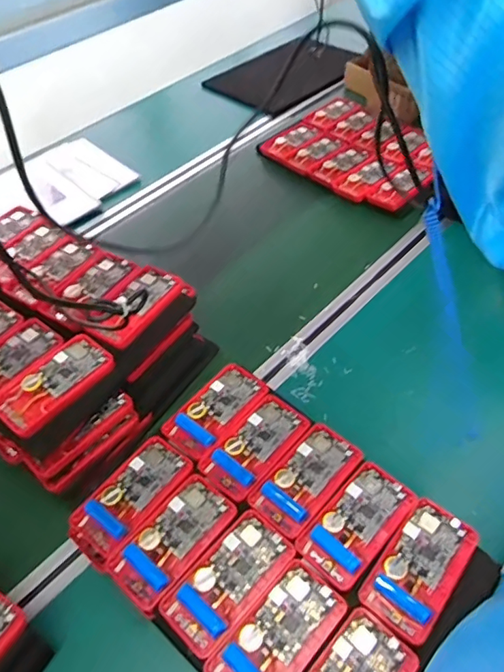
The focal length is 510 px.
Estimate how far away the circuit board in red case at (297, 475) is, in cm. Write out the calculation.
Endpoints: (342, 437), (269, 520)
Actual size ≈ 11.5 cm
Apparent size = √((342 - 269)² + (520 - 437)²) = 111 px
Distance = focal length × actual size / apparent size = 510 × 11.5 / 111 = 52.8 cm
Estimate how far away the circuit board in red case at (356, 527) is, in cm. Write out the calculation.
Endpoints: (392, 476), (319, 572)
Actual size ≈ 11.8 cm
Apparent size = √((392 - 319)² + (572 - 476)²) = 121 px
Distance = focal length × actual size / apparent size = 510 × 11.8 / 121 = 49.7 cm
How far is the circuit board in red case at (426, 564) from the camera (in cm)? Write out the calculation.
Endpoints: (455, 516), (387, 625)
Actual size ≈ 11.8 cm
Apparent size = √((455 - 387)² + (625 - 516)²) = 128 px
Distance = focal length × actual size / apparent size = 510 × 11.8 / 128 = 47.0 cm
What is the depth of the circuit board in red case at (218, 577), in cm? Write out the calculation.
Endpoints: (276, 529), (177, 637)
Actual size ≈ 13.4 cm
Apparent size = √((276 - 177)² + (637 - 529)²) = 147 px
Distance = focal length × actual size / apparent size = 510 × 13.4 / 147 = 46.5 cm
